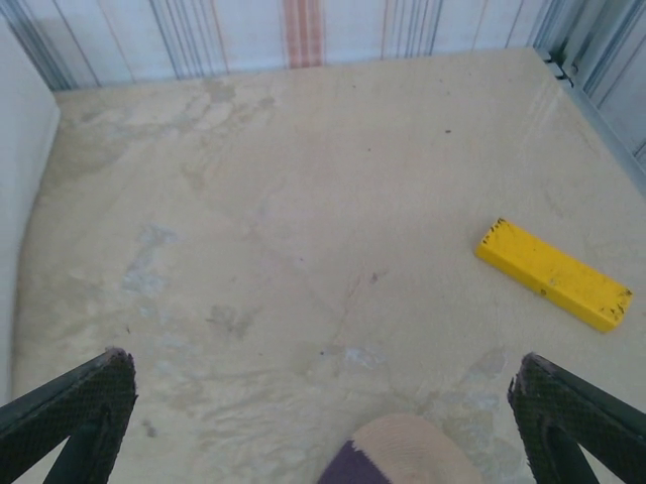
how wide would u say the flat yellow rectangular block is
Answer in a sentence. It's about 1.2 in across.
Let me know the depth of the flat yellow rectangular block. Tell me briefly. About 9.8 in from the camera.
